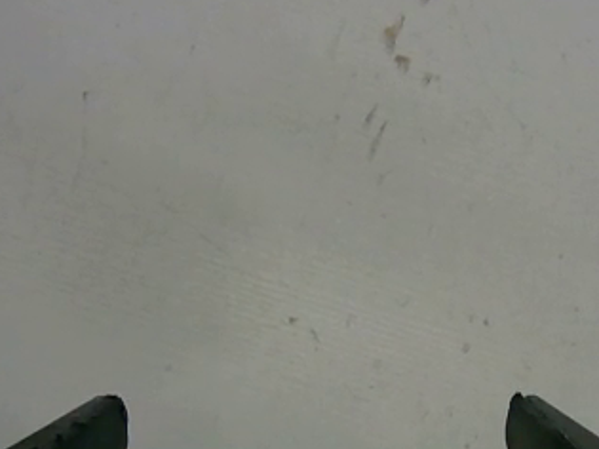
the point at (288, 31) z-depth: 34.0 centimetres
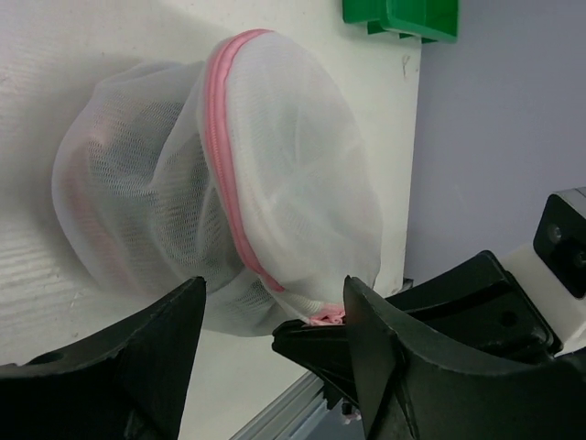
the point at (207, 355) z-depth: 30.8 centimetres
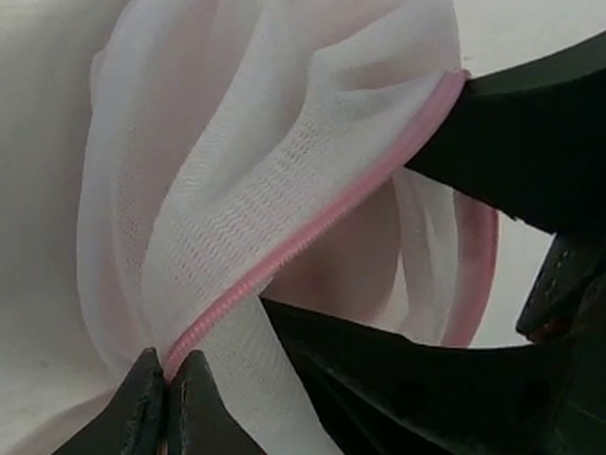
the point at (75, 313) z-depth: 21.5 centimetres
